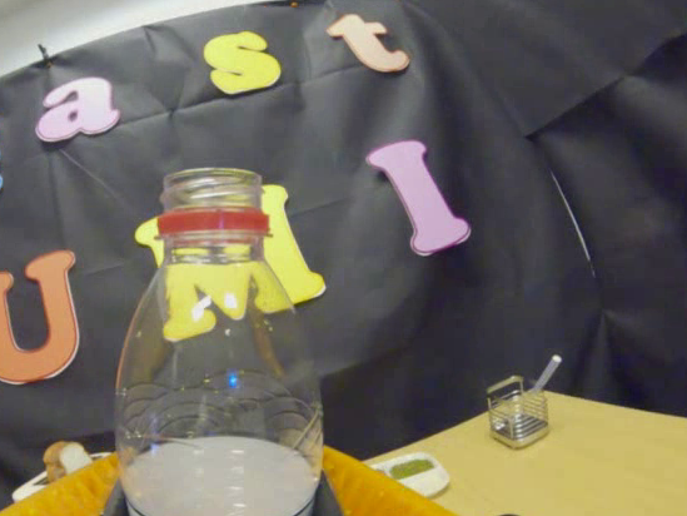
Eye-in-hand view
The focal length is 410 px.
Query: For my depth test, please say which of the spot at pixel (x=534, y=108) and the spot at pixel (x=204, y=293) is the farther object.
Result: The spot at pixel (x=534, y=108)
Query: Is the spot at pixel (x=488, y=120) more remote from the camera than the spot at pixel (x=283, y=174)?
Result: Yep
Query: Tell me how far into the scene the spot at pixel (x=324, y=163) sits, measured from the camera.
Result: 919 mm
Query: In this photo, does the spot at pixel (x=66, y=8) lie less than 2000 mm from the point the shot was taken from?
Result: Yep
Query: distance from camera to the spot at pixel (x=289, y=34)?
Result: 1046 mm
